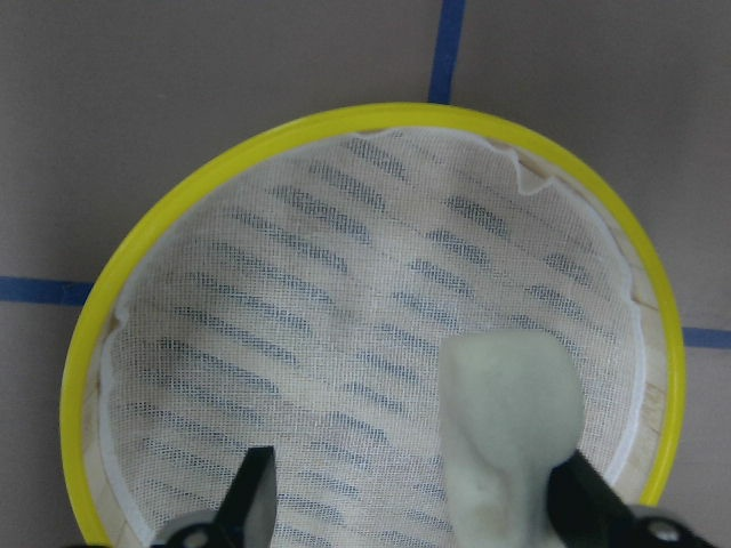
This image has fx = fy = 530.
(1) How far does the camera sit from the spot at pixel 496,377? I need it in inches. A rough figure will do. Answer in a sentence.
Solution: The spot at pixel 496,377 sits 6 inches from the camera.
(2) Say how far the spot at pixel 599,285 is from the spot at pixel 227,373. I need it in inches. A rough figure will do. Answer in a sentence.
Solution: The spot at pixel 227,373 lies at a distance from the spot at pixel 599,285 of about 6 inches.
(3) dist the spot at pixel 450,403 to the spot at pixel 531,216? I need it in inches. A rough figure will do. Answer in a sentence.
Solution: The distance separating the spot at pixel 450,403 and the spot at pixel 531,216 is roughly 3 inches.
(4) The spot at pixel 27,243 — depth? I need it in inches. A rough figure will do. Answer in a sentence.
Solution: The depth at the spot at pixel 27,243 is 8 inches.
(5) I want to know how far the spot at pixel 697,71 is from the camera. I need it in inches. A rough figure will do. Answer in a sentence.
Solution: The distance between the lens and the spot at pixel 697,71 is 10 inches.
